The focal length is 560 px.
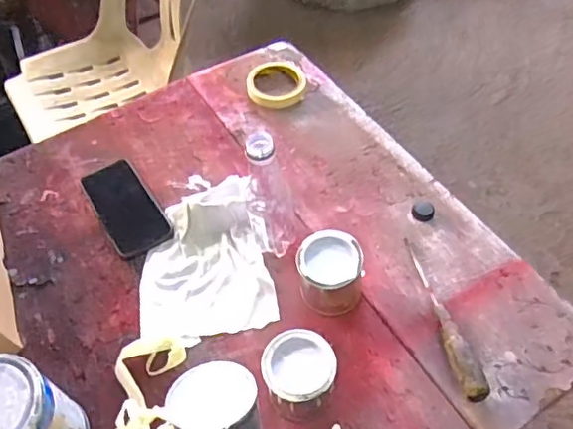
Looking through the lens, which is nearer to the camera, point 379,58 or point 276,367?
point 276,367

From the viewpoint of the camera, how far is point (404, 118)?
6.125ft

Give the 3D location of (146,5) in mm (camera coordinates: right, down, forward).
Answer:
(-461, -690, 1854)

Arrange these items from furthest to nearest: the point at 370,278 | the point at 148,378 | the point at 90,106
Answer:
the point at 90,106, the point at 370,278, the point at 148,378

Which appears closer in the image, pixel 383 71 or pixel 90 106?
pixel 90 106

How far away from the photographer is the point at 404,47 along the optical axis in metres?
2.090

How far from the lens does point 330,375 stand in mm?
560

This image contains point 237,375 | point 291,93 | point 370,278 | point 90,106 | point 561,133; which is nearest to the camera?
point 237,375

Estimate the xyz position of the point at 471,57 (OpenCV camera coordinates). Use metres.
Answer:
(0.692, -0.591, 2.109)

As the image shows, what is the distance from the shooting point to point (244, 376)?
51.2 cm

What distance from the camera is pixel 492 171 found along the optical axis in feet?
5.688

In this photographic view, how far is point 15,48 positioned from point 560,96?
5.485ft

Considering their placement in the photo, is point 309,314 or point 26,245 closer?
point 309,314

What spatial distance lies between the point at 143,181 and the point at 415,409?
1.554 feet

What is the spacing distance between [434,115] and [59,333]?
148.6 centimetres

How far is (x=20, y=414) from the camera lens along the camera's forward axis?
0.491m

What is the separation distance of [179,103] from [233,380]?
0.528 metres

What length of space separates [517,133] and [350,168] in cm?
120.8

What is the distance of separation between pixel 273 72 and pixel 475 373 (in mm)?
573

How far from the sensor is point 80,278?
718 millimetres

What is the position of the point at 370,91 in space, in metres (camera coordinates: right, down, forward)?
(0.292, -0.427, 1.953)

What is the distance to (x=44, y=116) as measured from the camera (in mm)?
1266

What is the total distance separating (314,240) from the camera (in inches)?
25.72
